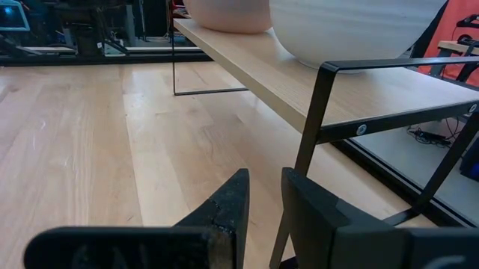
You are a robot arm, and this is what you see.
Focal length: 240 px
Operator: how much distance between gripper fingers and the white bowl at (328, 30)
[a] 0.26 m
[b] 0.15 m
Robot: b
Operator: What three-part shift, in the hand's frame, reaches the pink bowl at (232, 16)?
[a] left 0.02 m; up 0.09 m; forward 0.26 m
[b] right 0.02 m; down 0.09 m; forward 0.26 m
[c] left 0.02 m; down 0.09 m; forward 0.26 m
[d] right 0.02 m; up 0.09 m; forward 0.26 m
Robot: a
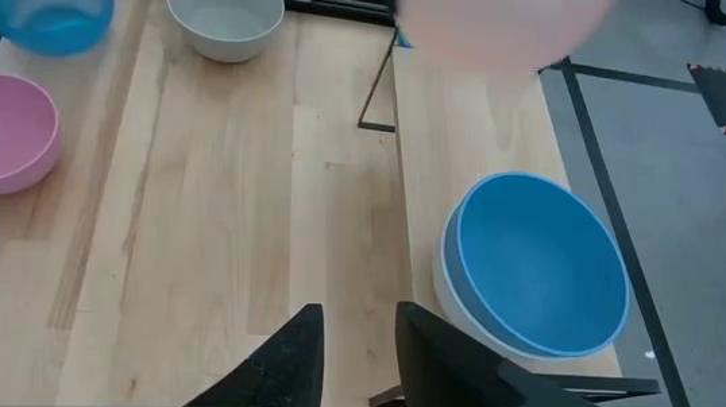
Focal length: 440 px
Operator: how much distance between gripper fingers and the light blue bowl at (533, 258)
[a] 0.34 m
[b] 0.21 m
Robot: a
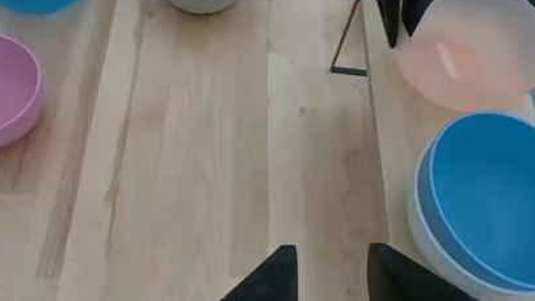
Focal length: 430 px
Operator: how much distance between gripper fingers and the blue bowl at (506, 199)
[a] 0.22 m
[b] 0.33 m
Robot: b
